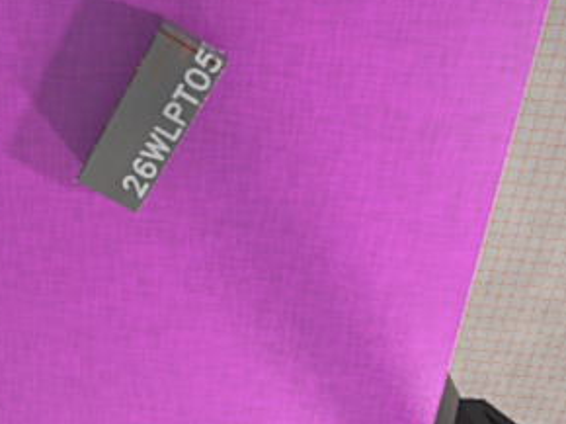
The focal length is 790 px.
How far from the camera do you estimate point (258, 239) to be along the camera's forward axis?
0.431m

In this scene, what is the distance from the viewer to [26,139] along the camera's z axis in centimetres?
40.0

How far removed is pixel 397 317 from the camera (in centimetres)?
45.5

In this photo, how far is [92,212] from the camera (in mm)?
417

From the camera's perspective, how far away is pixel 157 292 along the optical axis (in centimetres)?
43.6

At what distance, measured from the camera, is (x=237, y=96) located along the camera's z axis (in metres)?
0.403

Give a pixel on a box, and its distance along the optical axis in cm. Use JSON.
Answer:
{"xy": [153, 116], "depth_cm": 37.7}

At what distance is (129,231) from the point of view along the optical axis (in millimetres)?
422

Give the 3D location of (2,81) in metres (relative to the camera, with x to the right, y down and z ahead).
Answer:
(-0.140, -0.066, 0.389)

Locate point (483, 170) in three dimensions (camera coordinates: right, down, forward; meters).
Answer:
(0.100, -0.020, 0.429)

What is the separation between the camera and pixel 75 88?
0.394 m
